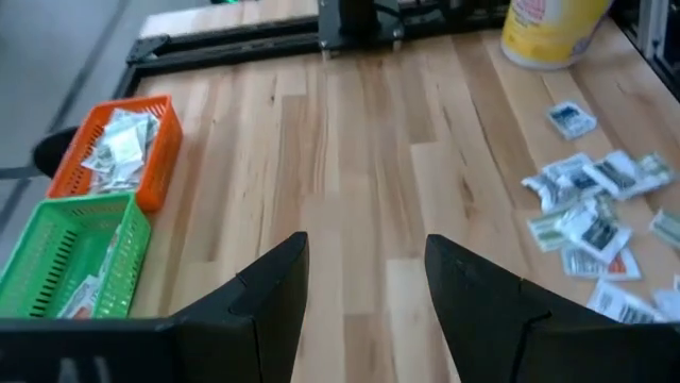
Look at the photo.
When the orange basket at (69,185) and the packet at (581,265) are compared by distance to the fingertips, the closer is the packet.
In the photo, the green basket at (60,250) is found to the left of the gripper.
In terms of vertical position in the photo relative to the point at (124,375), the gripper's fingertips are further up.
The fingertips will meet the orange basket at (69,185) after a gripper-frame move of 32.6 centimeters left, 6.9 centimeters down and 27.5 centimeters forward.
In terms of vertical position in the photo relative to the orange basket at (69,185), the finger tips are further down.
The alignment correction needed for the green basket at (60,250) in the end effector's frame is 32.1 centimeters left and 13.0 centimeters down.
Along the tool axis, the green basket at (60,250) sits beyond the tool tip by 23.3 centimeters.
